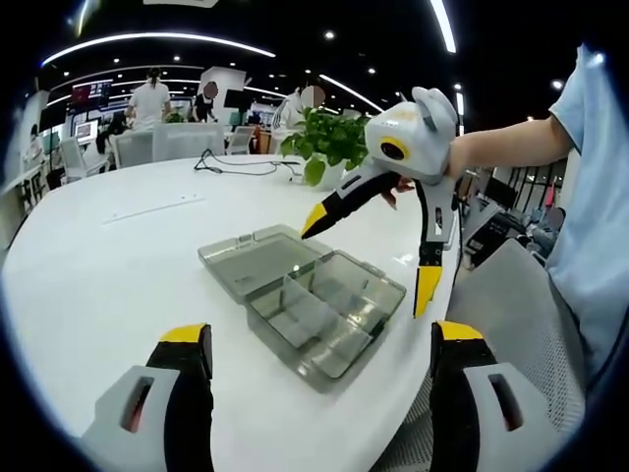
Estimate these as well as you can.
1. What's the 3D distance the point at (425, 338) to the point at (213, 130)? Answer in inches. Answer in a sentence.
The distance separating the point at (425, 338) and the point at (213, 130) is roughly 51.1 in.
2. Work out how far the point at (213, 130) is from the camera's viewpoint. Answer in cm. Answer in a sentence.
The point at (213, 130) has a depth from the camera of 97.8 cm.
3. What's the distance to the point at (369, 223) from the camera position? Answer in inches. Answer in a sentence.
The point at (369, 223) lies at roughly 21.1 in from the camera.
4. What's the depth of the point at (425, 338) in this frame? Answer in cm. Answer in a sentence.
The point at (425, 338) appears at a camera distance of 22.5 cm.
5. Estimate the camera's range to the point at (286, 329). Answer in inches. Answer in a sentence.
The depth of the point at (286, 329) is 8.2 in.
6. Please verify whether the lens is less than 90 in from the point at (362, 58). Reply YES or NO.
NO
